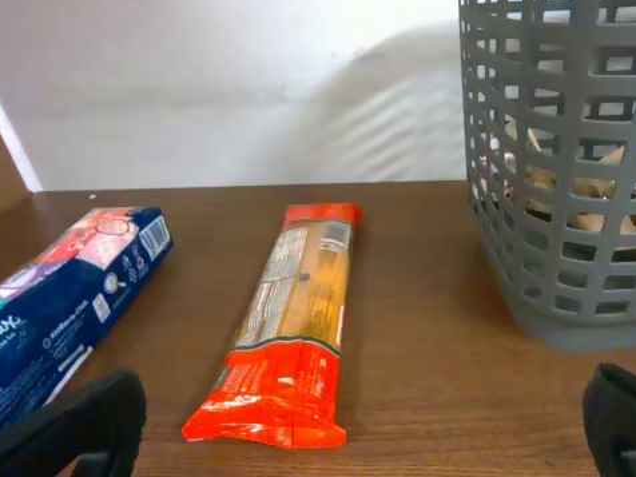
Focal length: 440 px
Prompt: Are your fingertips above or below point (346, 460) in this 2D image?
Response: above

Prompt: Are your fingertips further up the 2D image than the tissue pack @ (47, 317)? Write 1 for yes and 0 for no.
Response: 0

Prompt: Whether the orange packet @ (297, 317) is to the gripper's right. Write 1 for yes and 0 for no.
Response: 0

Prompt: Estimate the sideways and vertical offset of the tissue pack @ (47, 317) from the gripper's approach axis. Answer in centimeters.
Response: 23.7cm left, then 11.6cm down

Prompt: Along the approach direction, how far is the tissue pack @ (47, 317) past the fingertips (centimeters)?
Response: about 18.2cm

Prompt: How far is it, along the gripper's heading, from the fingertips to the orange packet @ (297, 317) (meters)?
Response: about 0.191m

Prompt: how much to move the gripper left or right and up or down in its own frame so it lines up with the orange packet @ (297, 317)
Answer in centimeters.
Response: 5.7cm left, then 12.1cm down

